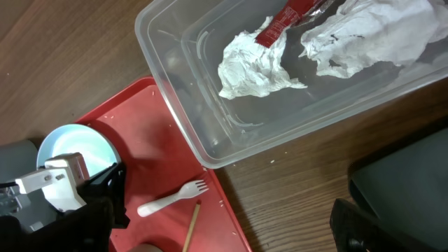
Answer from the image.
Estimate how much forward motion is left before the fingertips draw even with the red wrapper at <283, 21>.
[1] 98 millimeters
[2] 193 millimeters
[2] 193 millimeters
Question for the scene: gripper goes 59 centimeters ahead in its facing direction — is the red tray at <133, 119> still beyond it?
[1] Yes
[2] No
[2] No
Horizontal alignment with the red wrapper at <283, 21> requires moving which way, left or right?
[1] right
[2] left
[1] right
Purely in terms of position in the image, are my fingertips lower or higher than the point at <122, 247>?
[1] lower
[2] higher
[2] higher
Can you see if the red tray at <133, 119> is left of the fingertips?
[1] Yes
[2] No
[1] Yes
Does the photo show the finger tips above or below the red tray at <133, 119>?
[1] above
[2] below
[2] below
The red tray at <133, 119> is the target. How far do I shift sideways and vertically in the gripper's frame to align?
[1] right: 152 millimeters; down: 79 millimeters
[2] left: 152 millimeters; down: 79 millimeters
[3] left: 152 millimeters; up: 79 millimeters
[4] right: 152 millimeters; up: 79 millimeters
[2] left: 152 millimeters; down: 79 millimeters
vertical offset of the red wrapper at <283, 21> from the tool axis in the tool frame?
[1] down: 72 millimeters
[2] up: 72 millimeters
[2] up: 72 millimeters
